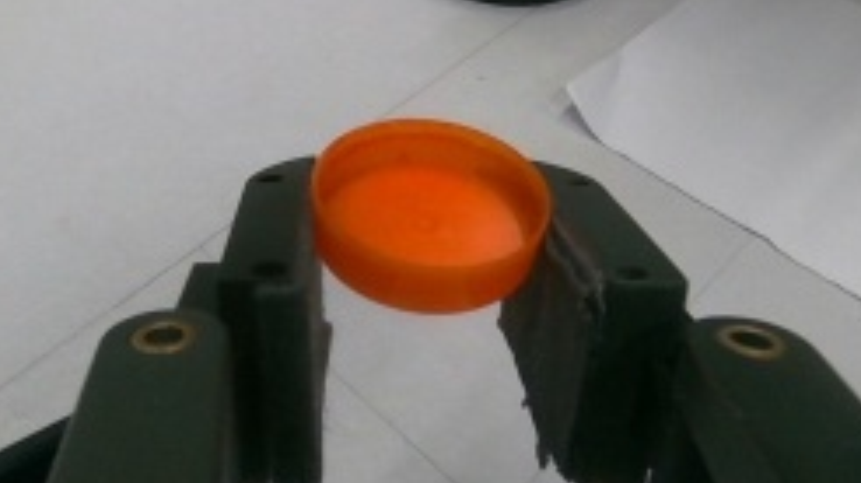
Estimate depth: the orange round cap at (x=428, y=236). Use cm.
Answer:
10.4 cm.
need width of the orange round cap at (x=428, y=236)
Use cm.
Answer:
3.2 cm.
